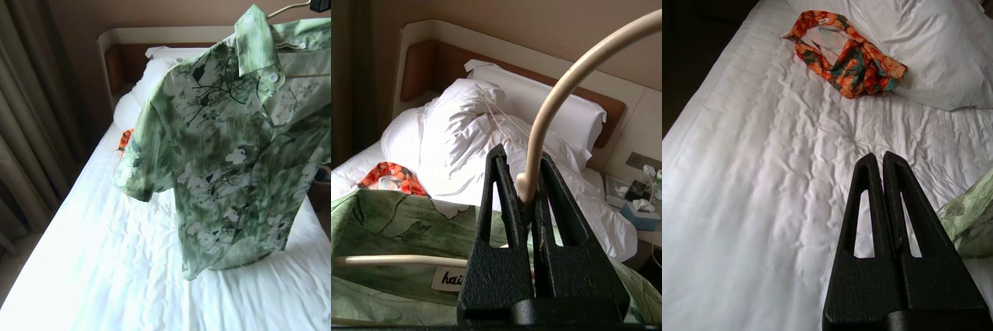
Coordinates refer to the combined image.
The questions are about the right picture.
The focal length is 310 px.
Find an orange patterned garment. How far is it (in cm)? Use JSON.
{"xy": [852, 62], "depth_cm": 102.6}
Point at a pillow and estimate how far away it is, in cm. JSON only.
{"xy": [952, 53], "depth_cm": 108.9}
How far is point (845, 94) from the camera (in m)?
1.035
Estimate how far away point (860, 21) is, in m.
1.120
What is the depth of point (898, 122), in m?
1.059
